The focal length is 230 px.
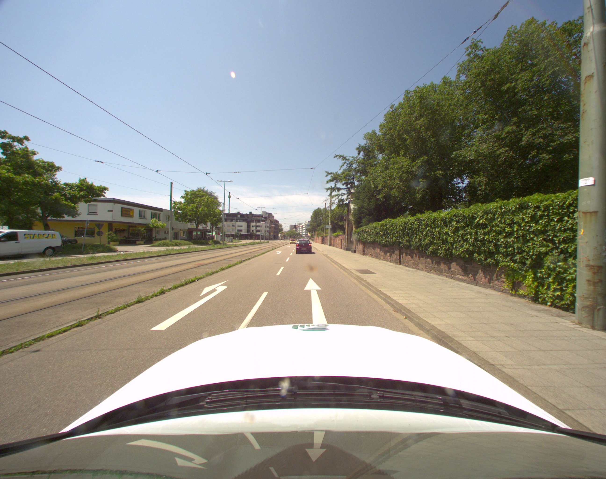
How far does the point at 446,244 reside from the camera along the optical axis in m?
7.80

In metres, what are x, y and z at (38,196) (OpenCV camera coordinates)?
(-20.08, -3.09, 16.96)

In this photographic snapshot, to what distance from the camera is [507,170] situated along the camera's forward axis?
504 inches

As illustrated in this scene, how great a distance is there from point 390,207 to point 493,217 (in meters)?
14.0

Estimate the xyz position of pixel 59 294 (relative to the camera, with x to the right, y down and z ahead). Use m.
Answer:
(-6.56, 1.46, 6.00)

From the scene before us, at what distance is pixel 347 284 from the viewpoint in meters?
7.23

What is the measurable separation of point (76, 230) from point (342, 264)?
45142 mm

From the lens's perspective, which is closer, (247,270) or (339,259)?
(247,270)

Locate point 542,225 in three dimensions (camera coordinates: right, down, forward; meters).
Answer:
(4.87, -0.25, 4.69)

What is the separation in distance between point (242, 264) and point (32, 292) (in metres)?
8.49

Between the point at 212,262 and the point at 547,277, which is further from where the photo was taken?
the point at 212,262

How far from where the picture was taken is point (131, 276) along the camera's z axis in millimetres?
8903

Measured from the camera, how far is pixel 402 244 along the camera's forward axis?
1141cm

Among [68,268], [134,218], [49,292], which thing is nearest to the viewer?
[49,292]

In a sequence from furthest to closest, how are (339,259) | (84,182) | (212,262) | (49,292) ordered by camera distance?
(84,182) → (339,259) → (212,262) → (49,292)

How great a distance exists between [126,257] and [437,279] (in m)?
17.1

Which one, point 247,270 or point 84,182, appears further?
point 84,182

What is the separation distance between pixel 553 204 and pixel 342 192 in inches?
891

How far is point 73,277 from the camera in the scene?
27.5 ft

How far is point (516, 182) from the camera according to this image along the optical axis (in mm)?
12218

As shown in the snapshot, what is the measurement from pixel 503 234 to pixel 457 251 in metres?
1.71

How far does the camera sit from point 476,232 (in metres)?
6.34

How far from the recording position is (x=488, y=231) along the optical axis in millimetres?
5910
